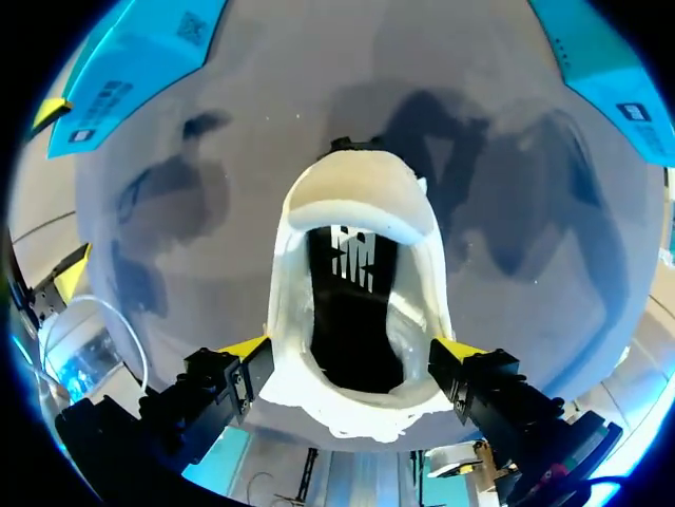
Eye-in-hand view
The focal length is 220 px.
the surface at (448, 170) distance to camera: 16 cm
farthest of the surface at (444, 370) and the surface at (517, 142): the surface at (517, 142)
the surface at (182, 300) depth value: 23 cm
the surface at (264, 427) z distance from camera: 32 cm
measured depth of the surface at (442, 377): 9 cm
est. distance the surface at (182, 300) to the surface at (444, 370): 30 cm
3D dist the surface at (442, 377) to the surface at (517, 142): 20 cm
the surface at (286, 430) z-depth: 32 cm
